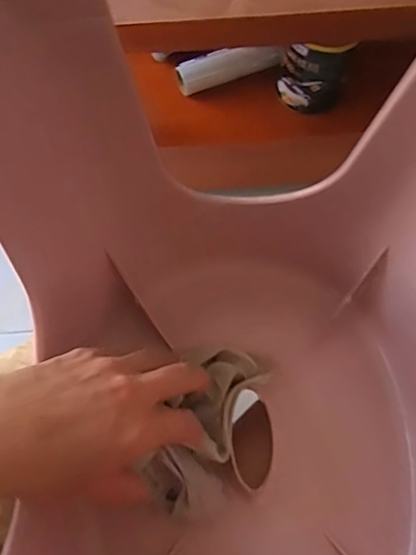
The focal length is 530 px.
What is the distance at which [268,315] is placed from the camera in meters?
0.451

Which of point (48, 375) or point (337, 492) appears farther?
point (337, 492)

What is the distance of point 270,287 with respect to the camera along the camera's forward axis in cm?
44.9

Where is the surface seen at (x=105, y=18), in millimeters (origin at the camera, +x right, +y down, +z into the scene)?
(-47, -121, 233)

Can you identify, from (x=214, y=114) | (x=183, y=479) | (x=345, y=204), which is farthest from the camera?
(x=214, y=114)

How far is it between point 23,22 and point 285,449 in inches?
13.26

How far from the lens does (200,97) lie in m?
0.768

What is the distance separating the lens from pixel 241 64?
2.501 feet

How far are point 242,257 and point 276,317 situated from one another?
0.057m

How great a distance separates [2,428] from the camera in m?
0.254

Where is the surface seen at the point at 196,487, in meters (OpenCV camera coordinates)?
(-0.007, 0.134, 0.368)

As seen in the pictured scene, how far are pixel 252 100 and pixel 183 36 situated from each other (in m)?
0.262

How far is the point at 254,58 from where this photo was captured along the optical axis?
758 millimetres

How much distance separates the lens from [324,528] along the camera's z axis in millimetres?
391

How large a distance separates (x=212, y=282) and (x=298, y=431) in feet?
0.444

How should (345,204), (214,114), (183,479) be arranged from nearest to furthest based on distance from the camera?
1. (183,479)
2. (345,204)
3. (214,114)

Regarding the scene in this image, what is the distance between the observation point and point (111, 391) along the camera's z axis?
0.285 metres

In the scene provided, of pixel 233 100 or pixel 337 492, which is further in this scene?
pixel 233 100

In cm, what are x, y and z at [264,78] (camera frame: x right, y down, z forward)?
(8.7, -30.4, 76.5)

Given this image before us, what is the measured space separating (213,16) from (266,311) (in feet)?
0.973

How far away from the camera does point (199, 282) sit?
452mm

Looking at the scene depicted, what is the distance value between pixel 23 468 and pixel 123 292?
17.1cm
